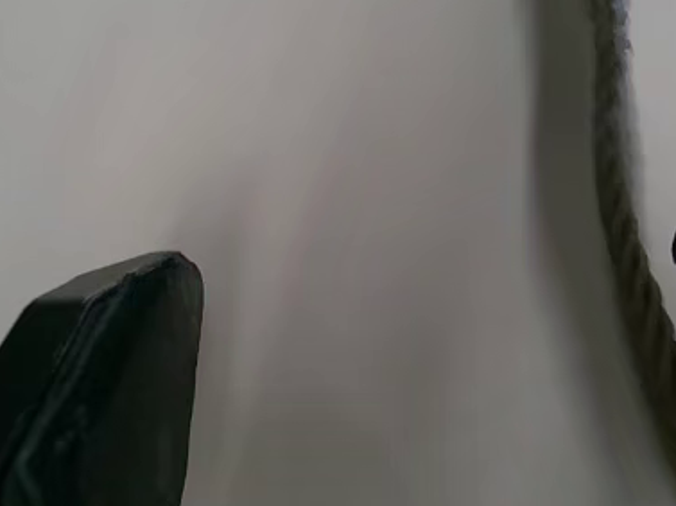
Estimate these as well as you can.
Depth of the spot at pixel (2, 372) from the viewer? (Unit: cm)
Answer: roughly 6.3 cm
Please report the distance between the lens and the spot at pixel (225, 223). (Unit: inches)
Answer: roughly 5.2 in
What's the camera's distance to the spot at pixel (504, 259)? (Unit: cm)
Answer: roughly 12.1 cm
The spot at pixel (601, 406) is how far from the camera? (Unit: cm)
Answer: roughly 10.7 cm
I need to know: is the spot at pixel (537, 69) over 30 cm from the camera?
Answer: no
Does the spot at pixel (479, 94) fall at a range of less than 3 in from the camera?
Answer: no
